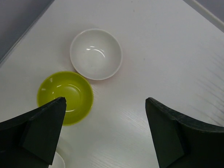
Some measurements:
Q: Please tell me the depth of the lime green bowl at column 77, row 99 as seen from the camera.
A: 0.335 m.
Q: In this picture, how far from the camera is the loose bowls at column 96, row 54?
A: 0.366 m.
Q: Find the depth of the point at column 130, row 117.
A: 0.366 m.
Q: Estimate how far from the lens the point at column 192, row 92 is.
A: 0.414 m.
